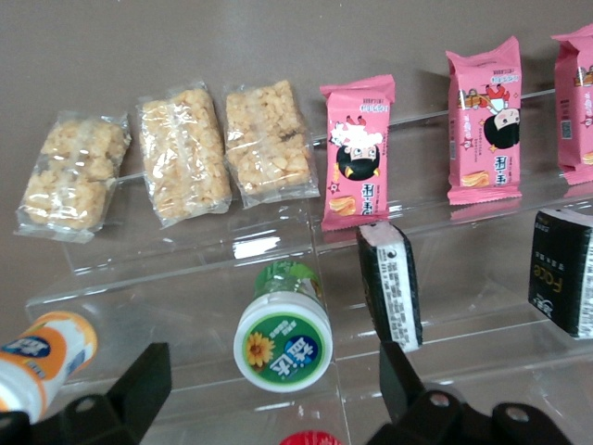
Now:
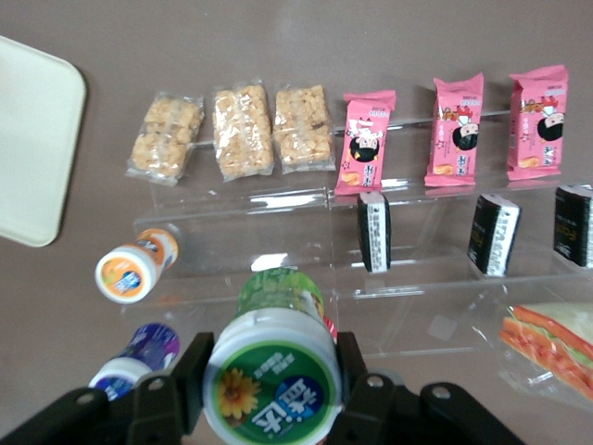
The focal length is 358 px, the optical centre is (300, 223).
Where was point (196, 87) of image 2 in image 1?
[116, 101]
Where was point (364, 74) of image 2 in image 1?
[345, 61]
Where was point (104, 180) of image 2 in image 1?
[2, 241]
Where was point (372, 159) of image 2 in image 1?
[371, 175]
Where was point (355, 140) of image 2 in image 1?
[343, 150]
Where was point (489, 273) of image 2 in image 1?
[583, 336]
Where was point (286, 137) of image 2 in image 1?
[245, 156]
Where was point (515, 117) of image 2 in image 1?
[568, 95]
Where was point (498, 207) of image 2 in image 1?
[585, 229]
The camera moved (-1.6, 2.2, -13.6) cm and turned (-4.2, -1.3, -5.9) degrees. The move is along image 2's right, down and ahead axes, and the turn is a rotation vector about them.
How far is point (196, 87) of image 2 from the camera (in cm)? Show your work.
In image 1: (116, 101)
Lens distortion: small
With the camera's turn undone = (116, 101) rotated by (4.2, 1.3, 5.9) degrees = (136, 54)
Parallax in x = 136 - 196 = -60 px
Pixels from centre = 136 - 300 = -164 px
Depth = (focal length · move right - pixels from centre · move ahead) / parallax = (358 · (-1.6) - (-164) · (-13.6)) / (-60) = (-572.8 - 2230.4) / (-60) = -2803.2 / (-60) = 46.7 cm
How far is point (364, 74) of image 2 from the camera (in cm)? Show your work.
In image 1: (345, 61)
Lens distortion: small
With the camera's turn undone = (345, 61) rotated by (4.2, 1.3, 5.9) degrees = (374, 34)
Parallax in y = 34 - 74 = -40 px
Pixels from centre = 34 - 223 = -189 px
Depth = (focal length · move down - pixels from centre · move ahead) / parallax = (358 · 2.2 - (-189) · (-13.6)) / (-40) = (787.6 - 2570.4) / (-40) = -1782.8 / (-40) = 44.6 cm
